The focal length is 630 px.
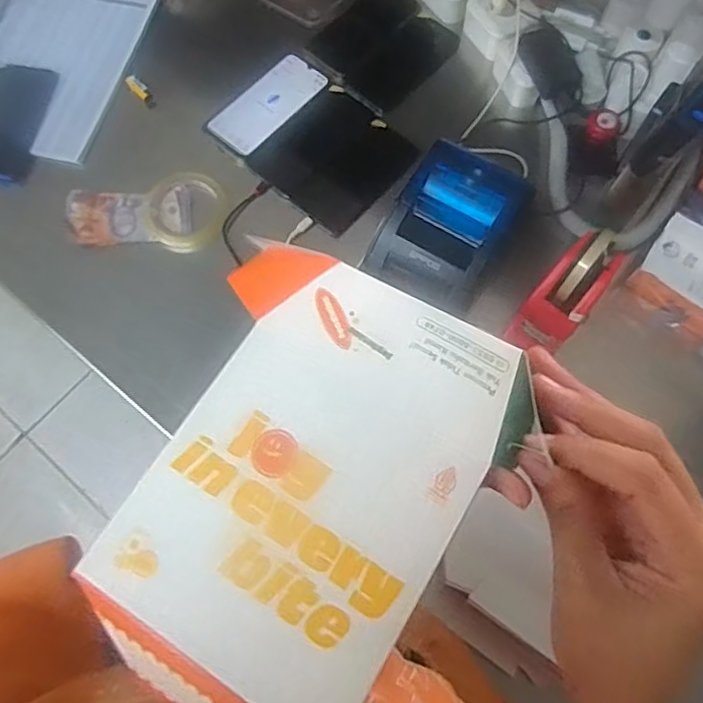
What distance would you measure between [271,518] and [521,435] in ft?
0.335

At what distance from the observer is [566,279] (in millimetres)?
633

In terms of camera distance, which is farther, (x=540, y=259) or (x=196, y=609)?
(x=540, y=259)

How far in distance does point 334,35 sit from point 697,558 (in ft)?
2.624

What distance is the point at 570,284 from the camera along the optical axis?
0.632 m

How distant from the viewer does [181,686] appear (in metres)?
0.241

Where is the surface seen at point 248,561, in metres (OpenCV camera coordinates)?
(-0.035, 0.071, 0.238)

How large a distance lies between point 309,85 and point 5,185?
0.394 meters

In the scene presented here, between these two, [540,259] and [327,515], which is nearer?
[327,515]

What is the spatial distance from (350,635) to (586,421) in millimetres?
119

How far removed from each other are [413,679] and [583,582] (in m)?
0.150

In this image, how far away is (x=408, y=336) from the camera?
0.850 ft

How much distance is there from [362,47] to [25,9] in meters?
0.463

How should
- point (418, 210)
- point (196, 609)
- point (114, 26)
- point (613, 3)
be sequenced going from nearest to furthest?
point (196, 609), point (418, 210), point (613, 3), point (114, 26)

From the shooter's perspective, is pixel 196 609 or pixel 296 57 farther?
pixel 296 57

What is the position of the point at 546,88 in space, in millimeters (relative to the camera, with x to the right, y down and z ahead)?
(243, -328, 715)

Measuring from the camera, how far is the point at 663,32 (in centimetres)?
69.5

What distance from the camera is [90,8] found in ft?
2.722

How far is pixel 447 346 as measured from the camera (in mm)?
257

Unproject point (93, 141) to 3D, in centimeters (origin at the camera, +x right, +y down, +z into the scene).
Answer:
(-32.3, -27.1, 77.9)

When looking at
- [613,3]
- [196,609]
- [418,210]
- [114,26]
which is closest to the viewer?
[196,609]

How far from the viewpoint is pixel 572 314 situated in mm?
646

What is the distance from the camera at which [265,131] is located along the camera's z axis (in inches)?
30.19
